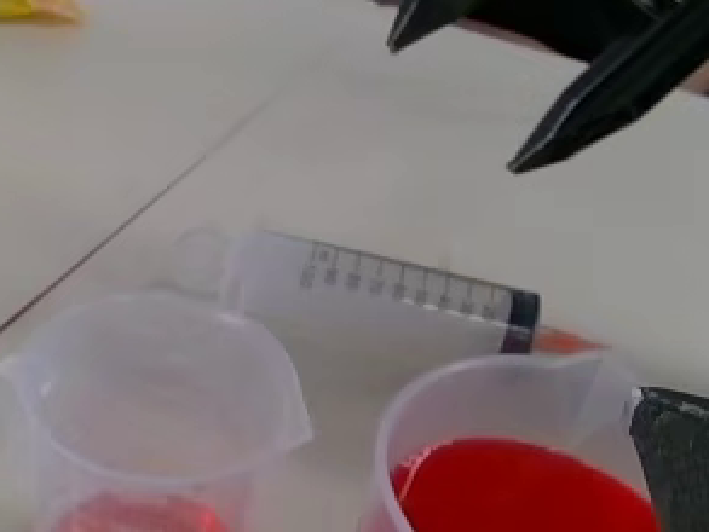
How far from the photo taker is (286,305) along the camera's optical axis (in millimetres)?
398

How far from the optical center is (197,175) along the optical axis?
0.499 m

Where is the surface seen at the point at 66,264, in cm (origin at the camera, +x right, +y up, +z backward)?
(-12.7, 0.1, -41.0)

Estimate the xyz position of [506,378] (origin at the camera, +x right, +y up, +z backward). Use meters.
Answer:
(0.037, -0.028, -0.245)

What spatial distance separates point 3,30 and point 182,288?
29.6cm

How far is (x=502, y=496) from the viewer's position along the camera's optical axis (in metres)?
0.256

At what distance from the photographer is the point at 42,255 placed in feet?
1.350

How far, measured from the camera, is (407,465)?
0.238 metres

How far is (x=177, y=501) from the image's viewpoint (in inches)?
8.79

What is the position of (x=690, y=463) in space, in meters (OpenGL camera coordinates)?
(0.031, -0.019, -0.093)

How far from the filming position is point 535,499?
10.07 inches

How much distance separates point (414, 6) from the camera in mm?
332

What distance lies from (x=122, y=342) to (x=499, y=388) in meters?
0.104

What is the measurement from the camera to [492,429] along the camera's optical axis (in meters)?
0.253
